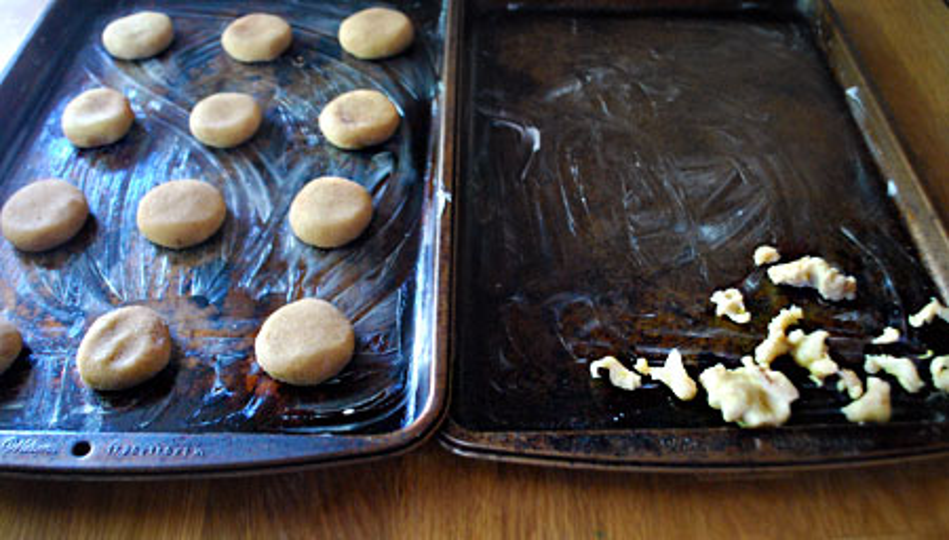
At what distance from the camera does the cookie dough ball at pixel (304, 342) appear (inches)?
about 15.2 inches
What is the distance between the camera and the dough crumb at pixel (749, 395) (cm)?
about 36.4 centimeters
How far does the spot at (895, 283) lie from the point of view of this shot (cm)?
about 41.7 centimeters
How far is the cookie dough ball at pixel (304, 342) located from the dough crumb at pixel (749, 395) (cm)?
about 20.0 centimeters
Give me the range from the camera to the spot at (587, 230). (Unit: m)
about 0.445 meters
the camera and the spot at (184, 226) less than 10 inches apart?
no
